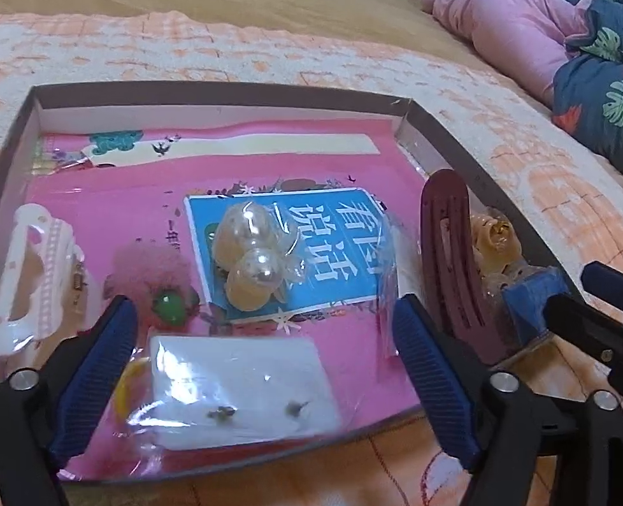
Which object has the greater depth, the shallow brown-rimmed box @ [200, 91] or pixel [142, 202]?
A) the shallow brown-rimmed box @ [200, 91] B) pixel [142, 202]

A) the shallow brown-rimmed box @ [200, 91]

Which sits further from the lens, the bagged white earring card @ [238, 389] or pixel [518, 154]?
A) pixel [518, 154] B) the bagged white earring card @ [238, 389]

A) pixel [518, 154]

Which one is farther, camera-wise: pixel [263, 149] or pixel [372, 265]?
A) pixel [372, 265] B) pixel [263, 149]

B) pixel [263, 149]

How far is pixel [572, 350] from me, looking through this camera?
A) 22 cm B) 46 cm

A) 22 cm

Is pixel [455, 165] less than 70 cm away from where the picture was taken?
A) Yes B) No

A) Yes

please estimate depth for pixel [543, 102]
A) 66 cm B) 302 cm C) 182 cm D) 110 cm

A) 66 cm

